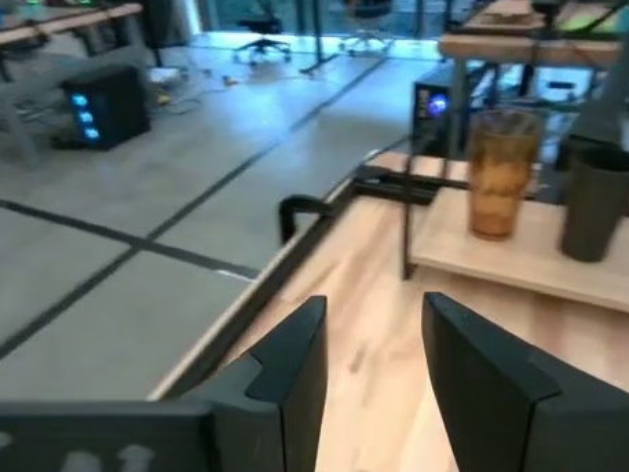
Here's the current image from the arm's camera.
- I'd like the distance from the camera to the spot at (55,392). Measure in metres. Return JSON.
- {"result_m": 1.57}
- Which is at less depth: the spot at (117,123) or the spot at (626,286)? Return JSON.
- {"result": "spot at (626,286)"}
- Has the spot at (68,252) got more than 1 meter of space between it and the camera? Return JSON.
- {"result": true}
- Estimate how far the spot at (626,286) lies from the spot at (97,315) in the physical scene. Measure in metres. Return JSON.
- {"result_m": 1.89}
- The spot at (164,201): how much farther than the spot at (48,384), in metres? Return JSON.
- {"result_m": 1.04}
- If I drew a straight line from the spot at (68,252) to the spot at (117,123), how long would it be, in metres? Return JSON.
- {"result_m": 1.43}
